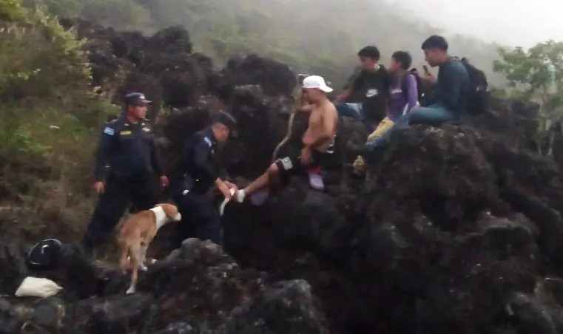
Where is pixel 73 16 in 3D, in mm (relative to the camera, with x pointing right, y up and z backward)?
(-6430, 4657, -16250)

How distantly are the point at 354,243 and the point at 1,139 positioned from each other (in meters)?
4.99

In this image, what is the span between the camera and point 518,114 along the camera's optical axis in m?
8.44

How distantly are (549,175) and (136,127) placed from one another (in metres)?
4.96

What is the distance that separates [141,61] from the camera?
1241 cm

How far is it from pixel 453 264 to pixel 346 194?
159 cm

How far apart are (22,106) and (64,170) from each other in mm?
1712

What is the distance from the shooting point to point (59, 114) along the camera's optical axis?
8.68 meters

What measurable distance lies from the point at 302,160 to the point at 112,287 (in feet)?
7.92

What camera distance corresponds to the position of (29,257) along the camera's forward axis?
16.6 ft

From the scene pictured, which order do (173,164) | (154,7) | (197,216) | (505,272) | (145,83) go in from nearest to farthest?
(505,272), (197,216), (173,164), (145,83), (154,7)

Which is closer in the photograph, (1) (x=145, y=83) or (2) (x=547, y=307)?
(2) (x=547, y=307)

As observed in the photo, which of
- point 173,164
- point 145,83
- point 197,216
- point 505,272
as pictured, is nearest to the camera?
point 505,272

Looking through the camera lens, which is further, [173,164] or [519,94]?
[519,94]

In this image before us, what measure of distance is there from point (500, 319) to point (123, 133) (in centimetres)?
407

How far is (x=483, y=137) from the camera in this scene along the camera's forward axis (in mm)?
6527

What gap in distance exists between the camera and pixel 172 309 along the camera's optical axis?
161 inches

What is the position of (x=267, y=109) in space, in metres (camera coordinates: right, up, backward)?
(-0.22, 0.89, -8.18)

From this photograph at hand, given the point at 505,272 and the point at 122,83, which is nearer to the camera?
the point at 505,272

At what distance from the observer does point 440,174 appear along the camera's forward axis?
5.12 m

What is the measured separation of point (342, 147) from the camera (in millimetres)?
6820

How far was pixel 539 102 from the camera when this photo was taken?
12.7 m

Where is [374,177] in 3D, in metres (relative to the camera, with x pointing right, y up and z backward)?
(1.01, -0.12, -5.67)
